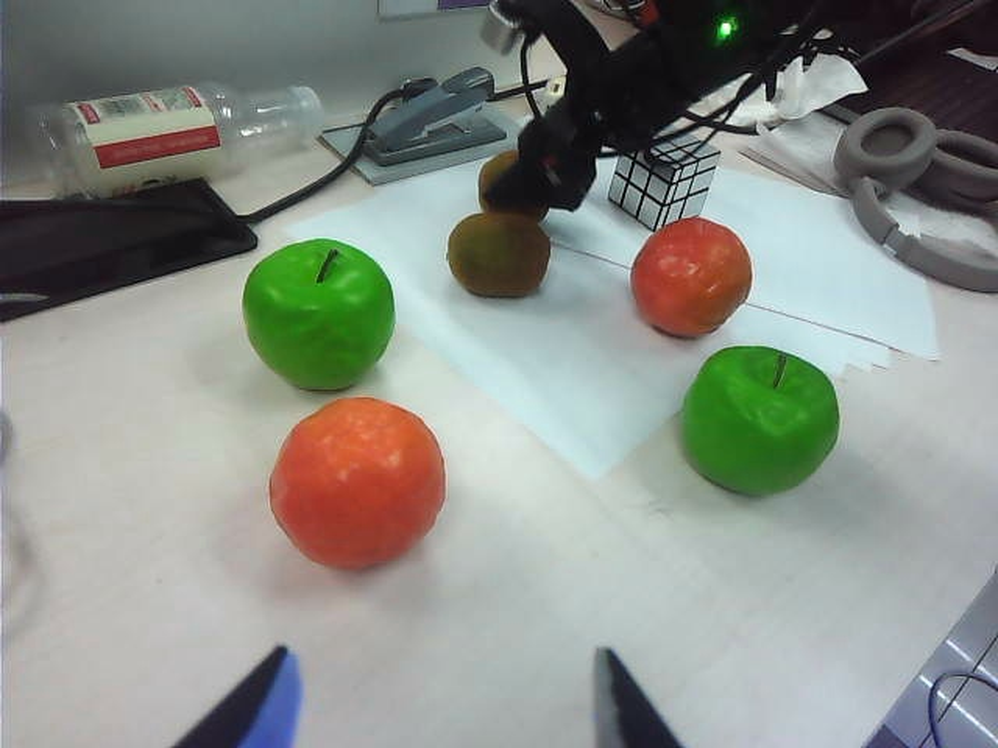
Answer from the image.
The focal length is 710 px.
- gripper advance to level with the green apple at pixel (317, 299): 10.7 inches.
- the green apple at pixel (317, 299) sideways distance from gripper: Left by 3.7 inches.
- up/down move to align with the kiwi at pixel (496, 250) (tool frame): Down by 2.9 inches.
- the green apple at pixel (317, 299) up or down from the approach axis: Down.
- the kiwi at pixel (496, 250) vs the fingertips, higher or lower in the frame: Higher.
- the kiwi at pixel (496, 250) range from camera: 18.3 inches.
